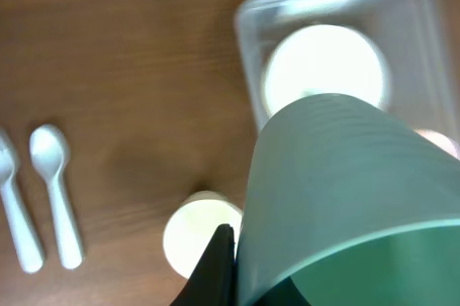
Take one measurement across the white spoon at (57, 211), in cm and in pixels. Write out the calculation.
True size ≈ 16.2 cm
Edges: (45, 124), (66, 267)
Apparent size = √((66 − 45)² + (267 − 124)²) = 145 px
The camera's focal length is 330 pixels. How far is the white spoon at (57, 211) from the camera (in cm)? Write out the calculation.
Depth = focal length × true size / apparent size = 330 × 16.2 / 145 = 36.9 cm
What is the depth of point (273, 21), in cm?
33.2
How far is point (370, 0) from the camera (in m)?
0.348
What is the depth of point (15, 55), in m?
0.357
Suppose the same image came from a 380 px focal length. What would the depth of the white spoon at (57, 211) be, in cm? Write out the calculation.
Depth = focal length × true size / apparent size = 380 × 16.2 / 145 = 42.5 cm
